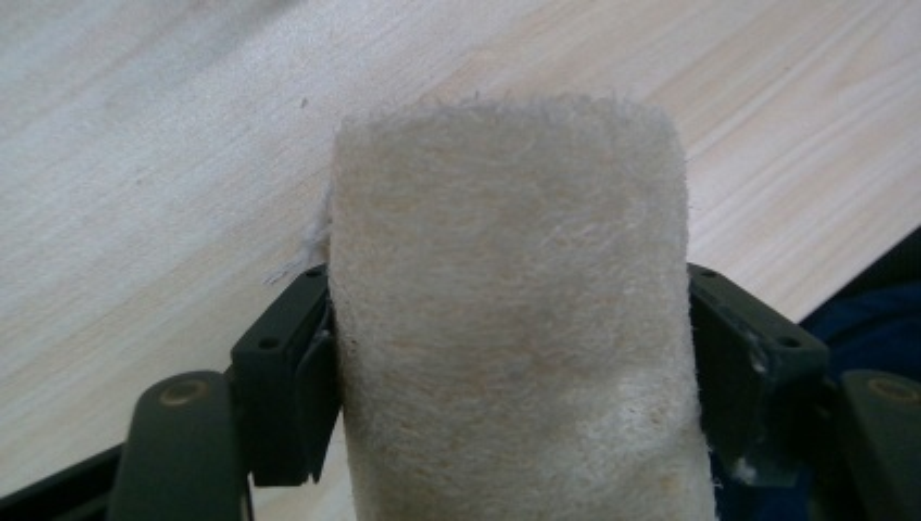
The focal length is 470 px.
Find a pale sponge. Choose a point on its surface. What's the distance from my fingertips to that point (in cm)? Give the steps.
Where the fingertips would meet: at (500, 292), depth ≈ 11.4 cm
Pale sponge: at (511, 315), depth ≈ 6.6 cm
Forward = object depth - fingertip depth = 6.6 - 11.4 = -4.8 cm
Right of the fingertips ≈ -0.2 cm
Down from the fingertips ≈ 0.0 cm
Distance = √(forward² + right² + down²) = √((-4.8)² + (-0.2)² + 0.0²) = 4.8 cm
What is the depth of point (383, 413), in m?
0.072
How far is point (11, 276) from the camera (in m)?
0.115
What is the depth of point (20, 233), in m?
0.114
